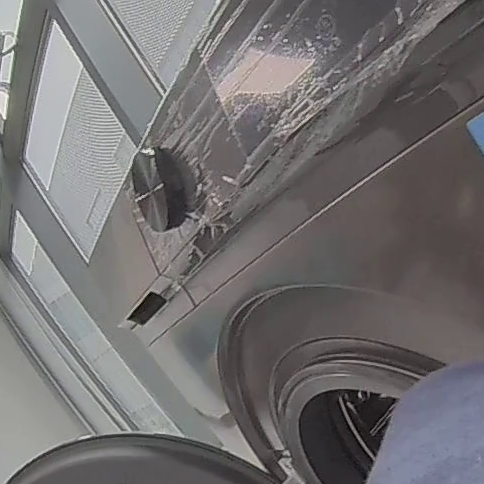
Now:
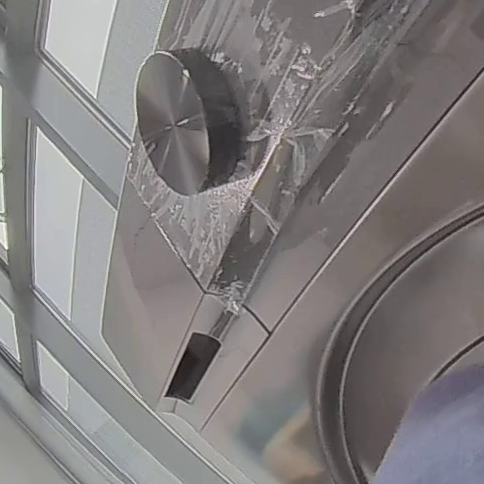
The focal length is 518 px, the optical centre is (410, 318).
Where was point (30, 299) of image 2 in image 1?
[17, 170]
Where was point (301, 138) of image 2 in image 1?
[215, 225]
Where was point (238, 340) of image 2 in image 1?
[177, 303]
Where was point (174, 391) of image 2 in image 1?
[134, 317]
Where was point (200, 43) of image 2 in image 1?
[170, 149]
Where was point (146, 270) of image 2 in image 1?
[129, 239]
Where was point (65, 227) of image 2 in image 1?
[60, 107]
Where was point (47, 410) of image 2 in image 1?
[12, 274]
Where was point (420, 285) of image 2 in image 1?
[275, 307]
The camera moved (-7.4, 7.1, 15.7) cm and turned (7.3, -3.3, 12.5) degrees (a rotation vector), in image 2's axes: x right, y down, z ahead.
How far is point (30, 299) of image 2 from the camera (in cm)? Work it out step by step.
In image 1: (17, 170)
Lens distortion: too large to triangulate
Depth ~ 240.9 cm
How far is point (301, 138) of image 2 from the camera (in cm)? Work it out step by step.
In image 1: (215, 225)
Lens distortion: too large to triangulate
Depth ~ 17.6 cm
